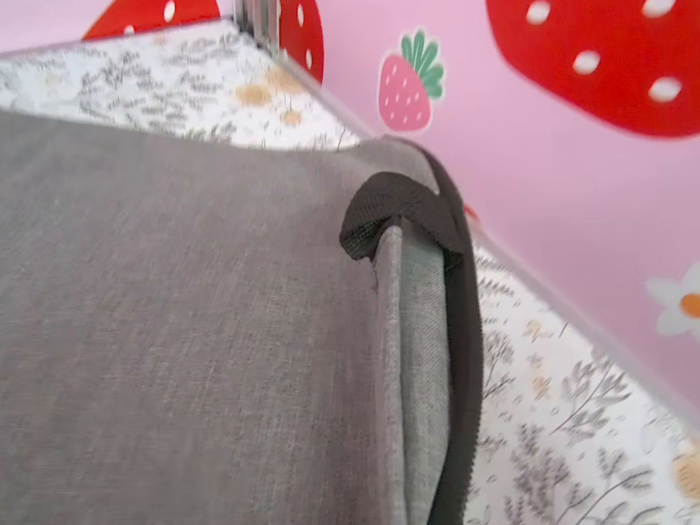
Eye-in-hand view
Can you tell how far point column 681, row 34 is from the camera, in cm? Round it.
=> 23
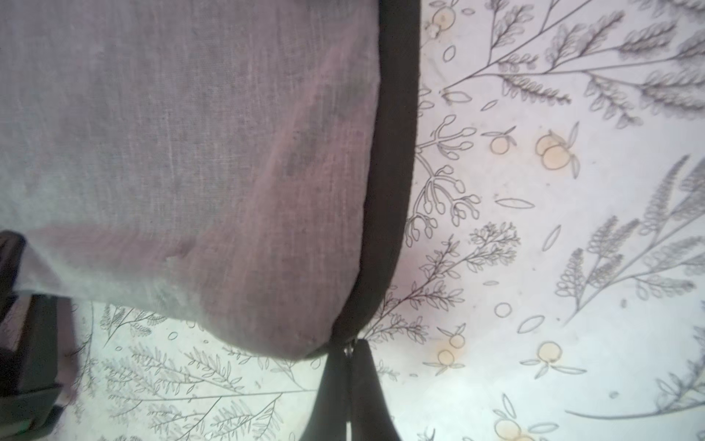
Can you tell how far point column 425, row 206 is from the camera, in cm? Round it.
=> 11
